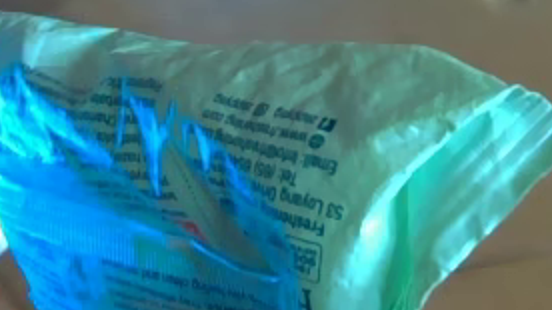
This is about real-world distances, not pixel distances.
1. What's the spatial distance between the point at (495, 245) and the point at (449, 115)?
Approximately 158 mm.
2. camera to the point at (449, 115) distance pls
It's 79 mm away.
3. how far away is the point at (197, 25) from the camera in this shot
Somewhere near 204 mm.
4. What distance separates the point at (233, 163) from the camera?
About 85 mm from the camera.
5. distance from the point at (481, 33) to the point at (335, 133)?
Just about 123 mm.
